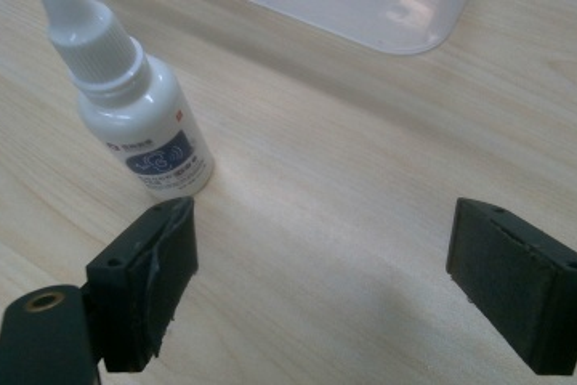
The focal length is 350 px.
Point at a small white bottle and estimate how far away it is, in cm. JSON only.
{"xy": [133, 108], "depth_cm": 9.6}
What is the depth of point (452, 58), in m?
0.17
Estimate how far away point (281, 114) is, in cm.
15.8
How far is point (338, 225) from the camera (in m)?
0.14
